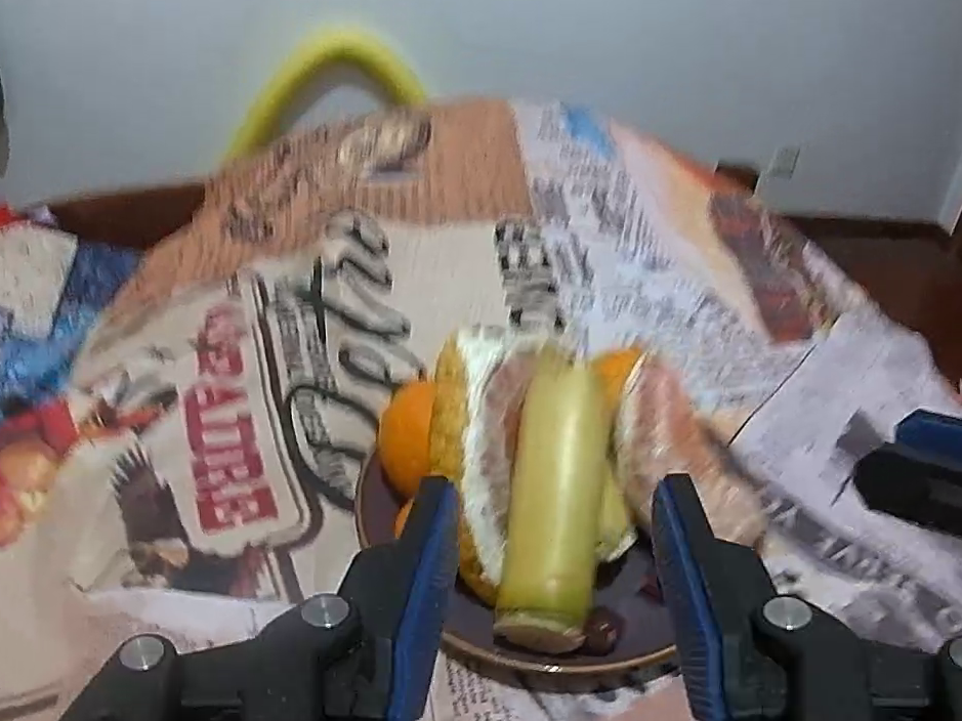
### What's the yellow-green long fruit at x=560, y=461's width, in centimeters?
It measures about 3.4 cm.

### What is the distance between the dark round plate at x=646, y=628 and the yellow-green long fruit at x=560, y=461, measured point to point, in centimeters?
approx 8.2 cm

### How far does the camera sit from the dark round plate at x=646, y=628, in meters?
Around 0.240 m.

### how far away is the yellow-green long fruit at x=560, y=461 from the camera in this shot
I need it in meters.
About 0.239 m from the camera.

